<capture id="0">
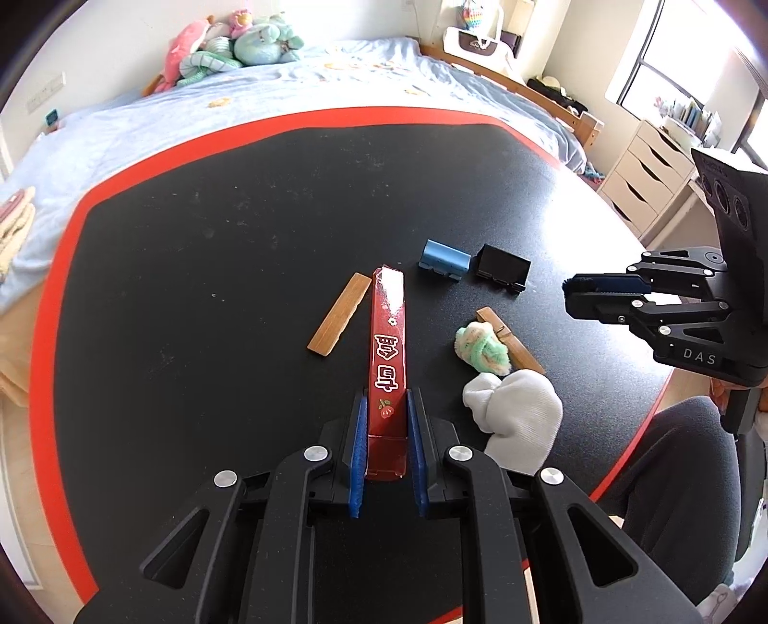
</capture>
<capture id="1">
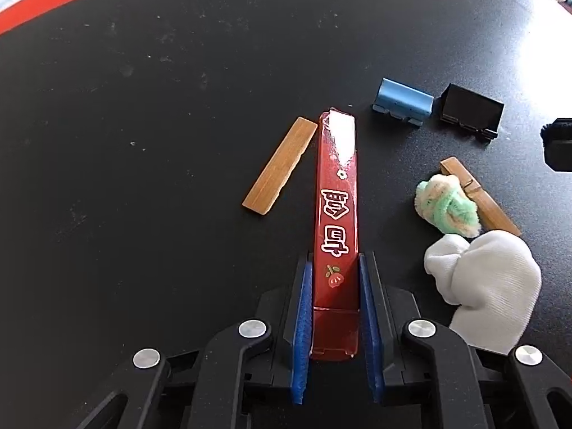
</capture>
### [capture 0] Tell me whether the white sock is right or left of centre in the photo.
right

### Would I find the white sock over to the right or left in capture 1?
right

